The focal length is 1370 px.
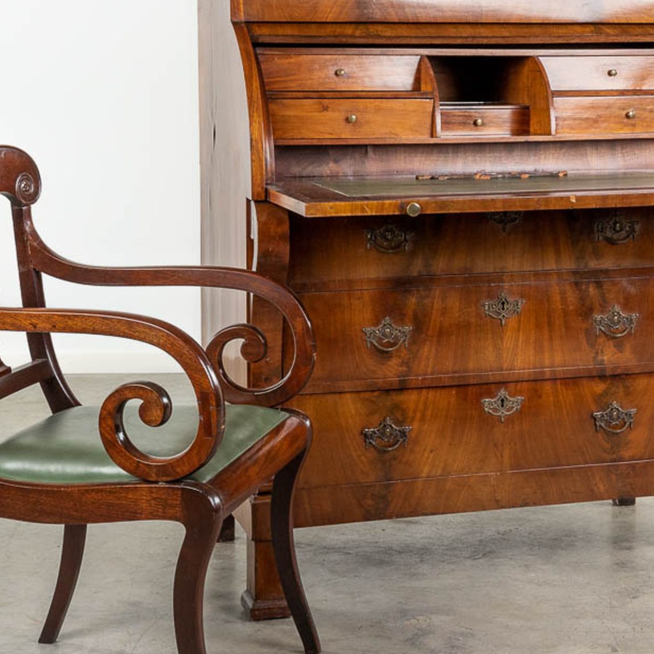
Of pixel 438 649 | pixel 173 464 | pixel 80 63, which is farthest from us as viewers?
pixel 80 63

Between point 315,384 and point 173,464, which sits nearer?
point 173,464

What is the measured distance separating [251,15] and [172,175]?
7.72 feet

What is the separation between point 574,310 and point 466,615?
2.46 feet

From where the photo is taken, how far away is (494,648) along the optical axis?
9.60ft

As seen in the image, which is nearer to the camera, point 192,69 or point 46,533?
point 46,533

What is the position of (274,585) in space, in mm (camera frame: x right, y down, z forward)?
(-117, 576, 3089)

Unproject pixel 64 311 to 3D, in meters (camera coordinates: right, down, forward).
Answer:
(-0.44, -0.03, 2.33)

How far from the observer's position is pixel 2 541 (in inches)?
142

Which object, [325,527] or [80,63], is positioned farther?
[80,63]

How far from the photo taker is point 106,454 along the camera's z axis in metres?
2.43

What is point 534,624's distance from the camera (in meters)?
3.05

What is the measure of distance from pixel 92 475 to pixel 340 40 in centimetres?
125

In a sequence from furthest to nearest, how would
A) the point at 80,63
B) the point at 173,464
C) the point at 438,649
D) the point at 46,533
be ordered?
1. the point at 80,63
2. the point at 46,533
3. the point at 438,649
4. the point at 173,464

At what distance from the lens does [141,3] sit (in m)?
5.22

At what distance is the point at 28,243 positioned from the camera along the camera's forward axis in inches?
112

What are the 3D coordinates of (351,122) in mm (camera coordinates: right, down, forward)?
(54, -461, 3087)

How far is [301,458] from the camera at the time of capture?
2.77 metres

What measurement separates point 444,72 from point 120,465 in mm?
1569

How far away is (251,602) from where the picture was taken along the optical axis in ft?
10.2

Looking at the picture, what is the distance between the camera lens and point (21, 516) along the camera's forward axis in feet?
7.95

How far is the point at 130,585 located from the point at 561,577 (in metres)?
1.03

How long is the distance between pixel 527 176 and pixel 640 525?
42.8 inches
